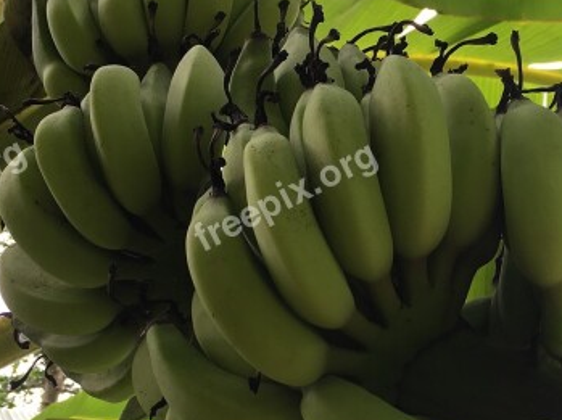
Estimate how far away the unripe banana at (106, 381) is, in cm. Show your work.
Edge pixels: (72, 378), (132, 357)
True span ≈ 6.3 cm
Span in the image = √((132 − 72)² + (378 − 357)²) = 64 px
Focal length ≈ 960 px
Distance from the camera = focal length × true span / span in the image = 960 × 6.3 / 64 = 94.5 cm
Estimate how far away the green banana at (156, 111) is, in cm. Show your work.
Edge pixels: (166, 65), (155, 154)
True span ≈ 7.7 cm
Span in the image = √((166 − 155)² + (154 − 65)²) = 90 px
Distance from the camera = focal length × true span / span in the image = 960 × 7.7 / 90 = 82.1 cm
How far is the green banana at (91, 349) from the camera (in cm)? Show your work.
Edge pixels: (42, 351), (138, 328)
True span ≈ 9.0 cm
Span in the image = √((138 − 42)² + (351 − 328)²) = 99 px
Distance from the camera = focal length × true span / span in the image = 960 × 9.0 / 99 = 87.3 cm
